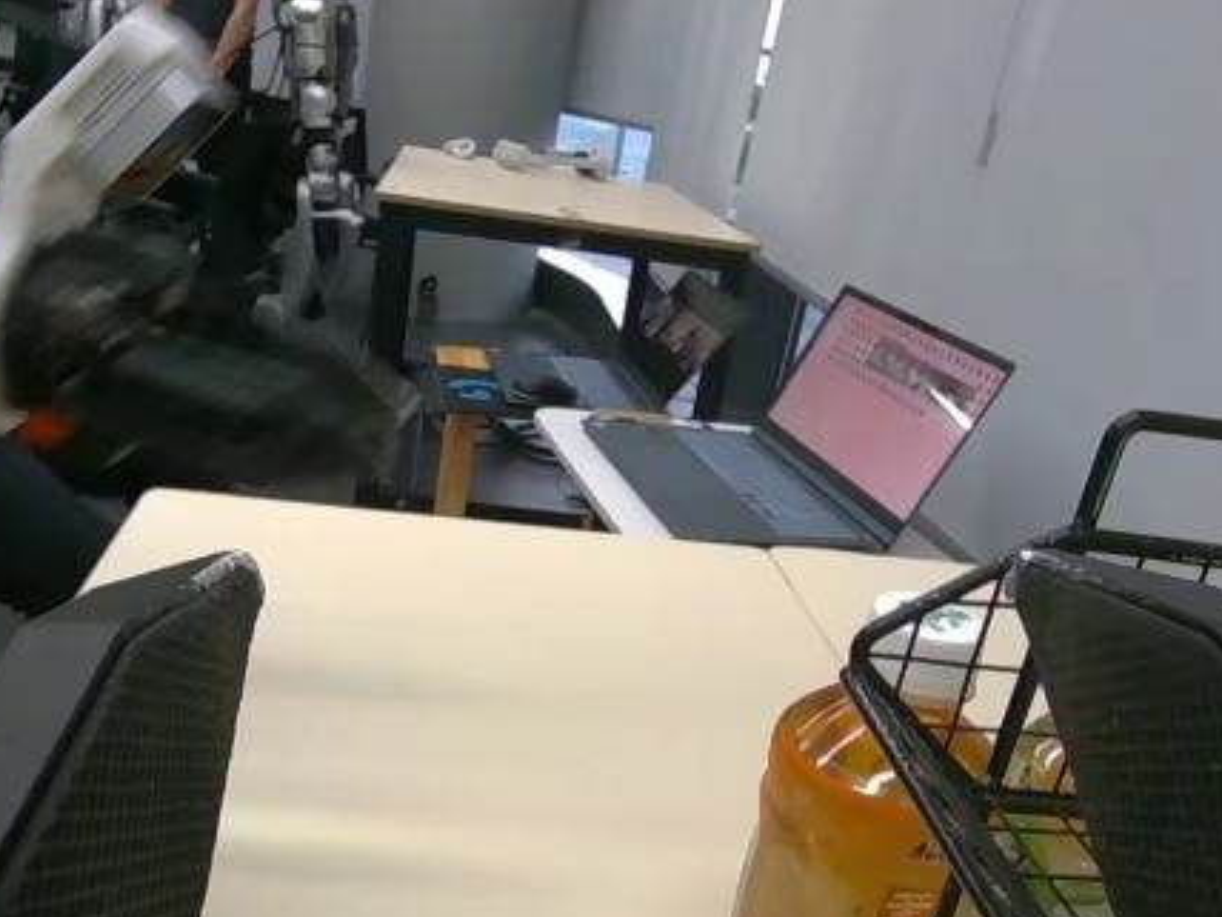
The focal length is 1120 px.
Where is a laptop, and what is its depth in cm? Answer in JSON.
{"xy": [886, 392], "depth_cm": 118.9}
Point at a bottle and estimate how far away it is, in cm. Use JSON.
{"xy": [843, 884], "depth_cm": 30.3}
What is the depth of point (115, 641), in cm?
7.4
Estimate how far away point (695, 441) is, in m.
1.323
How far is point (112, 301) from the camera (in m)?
0.293
